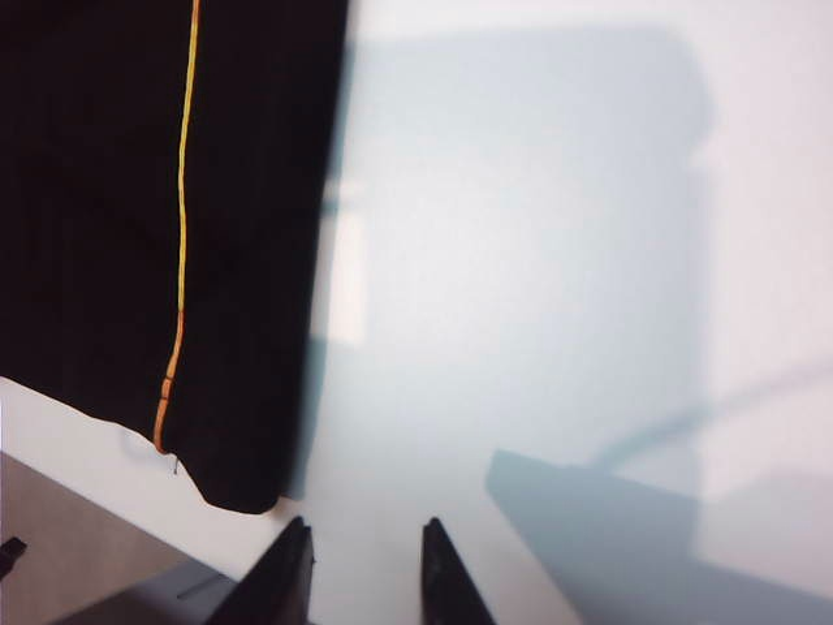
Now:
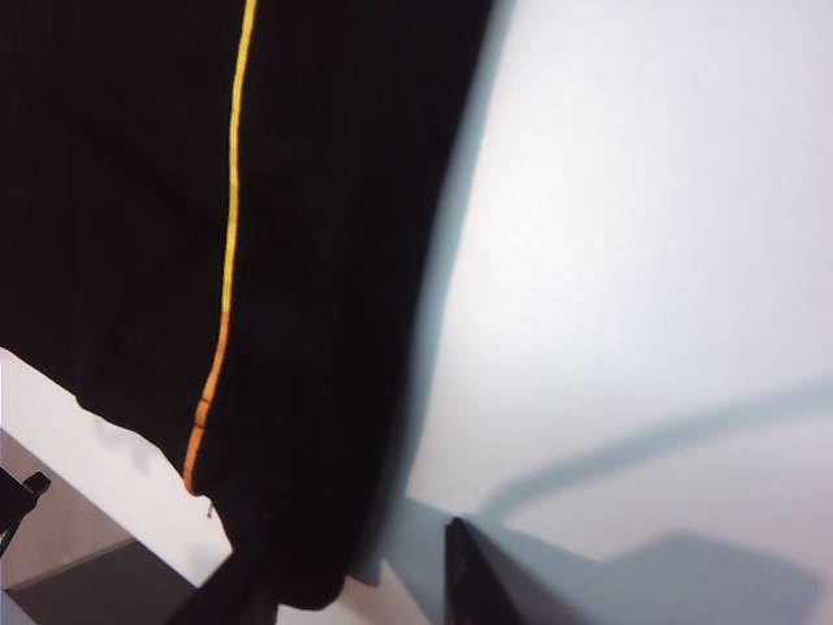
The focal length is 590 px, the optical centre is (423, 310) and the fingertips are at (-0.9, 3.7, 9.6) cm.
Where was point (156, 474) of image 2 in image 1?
[142, 459]
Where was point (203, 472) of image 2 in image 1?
[169, 431]
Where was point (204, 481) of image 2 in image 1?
[170, 438]
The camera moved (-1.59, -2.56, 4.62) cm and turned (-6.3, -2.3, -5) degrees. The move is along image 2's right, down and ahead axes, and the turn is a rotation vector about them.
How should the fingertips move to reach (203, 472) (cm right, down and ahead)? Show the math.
In image 1: (169, 431)
Lens distortion: small
Corrected for the turn = (169, 431) rotated by (6.3, 2.3, 5) degrees = (193, 343)
Disparity in y = 343 - 472 = -129 px
Pixels from centre = 343 - 310 = 33 px
Depth = (focal length × move down - pixels from centre × move ahead) / disparity = (590 × (-2.56) - 33 × 4.62) / (-129) = (-1510.4 - 152.46) / (-129) = -1662.86 / (-129) = 12.9 cm
Right of the camera = (x - centre x) × depth / focal length = (203 - 423) × 12.9 / 590 = -4.8 cm
Down from the camera = (y - centre y) × depth / focal length = (472 - 310) × 12.9 / 590 = 3.5 cm
Offset = (right, down, depth) - fingertips = (-4.8, 3.5, 12.9) - (-0.9, 3.7, 9.6) = (-3.9, -0.2, 3.3) cm
Between the fingers? no
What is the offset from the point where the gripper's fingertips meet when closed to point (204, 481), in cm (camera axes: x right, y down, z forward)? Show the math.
In image 1: (170, 438)
Lens distortion: small
Corrected for the turn = (170, 438) rotated by (6.3, 2.3, 5) degrees = (194, 349)
Disparity in y = 349 - 481 = -132 px
Pixels from centre = 349 - 310 = 39 px
Depth = (focal length × move down - pixels from centre × move ahead) / disparity = (590 × (-2.56) - 39 × 4.62) / (-132) = (-1510.4 - 180.18) / (-132) = -1690.58 / (-132) = 12.8 cm
Right of the camera = (x - centre x) × depth / focal length = (204 - 423) × 12.8 / 590 = -4.8 cm
Down from the camera = (y - centre y) × depth / focal length = (481 - 310) × 12.8 / 590 = 3.7 cm
Offset = (right, down, depth) - fingertips = (-4.8, 3.7, 12.8) - (-0.9, 3.7, 9.6) = (-3.9, 0.0, 3.2) cm
Between the fingers? no
